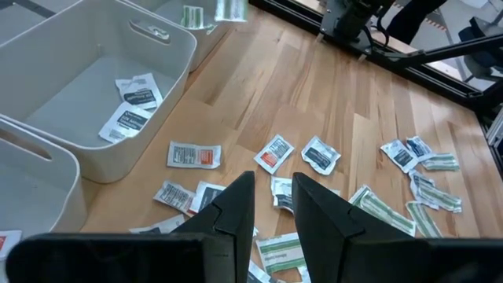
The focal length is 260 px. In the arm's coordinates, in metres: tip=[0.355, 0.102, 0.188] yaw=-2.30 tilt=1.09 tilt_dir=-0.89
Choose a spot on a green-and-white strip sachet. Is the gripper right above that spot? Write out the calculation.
Green-and-white strip sachet: at (427, 226)
Spot straight below the gripper: below the picture
Error right in the picture: about 0.296 m
Error up in the picture: about 0.087 m
Picture right, in the arm's axes = (cos(yaw), sin(yaw)) = (cos(-2.30), sin(-2.30)) = (-0.666, -0.746)
Picture up, in the arm's axes = (-sin(yaw), cos(yaw)) = (0.746, -0.666)
Move = error right * picture right + error up * picture up = 0.296 * (-0.666, -0.746) + 0.087 * (0.746, -0.666) = (-0.132, -0.279) m
New position = tip + move = (0.355, 0.102) + (-0.132, -0.279) = (0.223, -0.177) m
Distance to move = sqrt((-0.132)^2 + (-0.279)^2) = 0.309 m
Lined up (within 0.02 m)? 0.309 >= 0.02, so no
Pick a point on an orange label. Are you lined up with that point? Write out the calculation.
Orange label: at (207, 152)
Spot straight below the gripper: below the picture
Error right in the picture: about -0.022 m
Error up in the picture: about 0.144 m
Picture right, in the arm's axes = (cos(yaw), sin(yaw)) = (cos(-2.30), sin(-2.30)) = (-0.666, -0.746)
Picture up, in the arm's axes = (-sin(yaw), cos(yaw)) = (0.746, -0.666)
Move = error right * picture right + error up * picture up = -0.022 * (-0.666, -0.746) + 0.144 * (0.746, -0.666) = (0.122, -0.079) m
New position = tip + move = (0.355, 0.102) + (0.122, -0.079) = (0.477, 0.023) m
Distance to move = sqrt(0.122^2 + (-0.079)^2) = 0.145 m
Lined up (within 0.02 m)? 0.145 >= 0.02, so no
